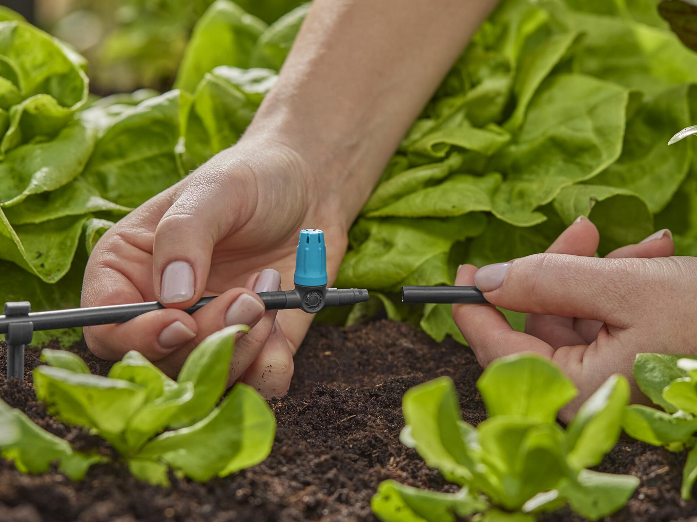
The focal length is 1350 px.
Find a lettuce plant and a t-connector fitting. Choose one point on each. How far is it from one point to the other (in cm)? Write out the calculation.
Lettuce plant: pixel (502, 134), depth ≈ 73.6 cm
T-connector fitting: pixel (311, 280), depth ≈ 58.5 cm
Gap across the image ≈ 11.8 cm
Depth gap = 73.6 − 58.5 = 15.1 cm
Distance = √(gap across the image² + depth gap²) = √(11.8² + 15.1²) = 19.2 cm
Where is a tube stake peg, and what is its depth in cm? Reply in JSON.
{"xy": [17, 338], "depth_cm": 54.3}
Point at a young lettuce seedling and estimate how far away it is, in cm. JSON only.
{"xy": [509, 452], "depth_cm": 45.9}
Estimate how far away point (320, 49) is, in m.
0.706
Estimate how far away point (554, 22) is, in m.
0.790
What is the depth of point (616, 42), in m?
0.794
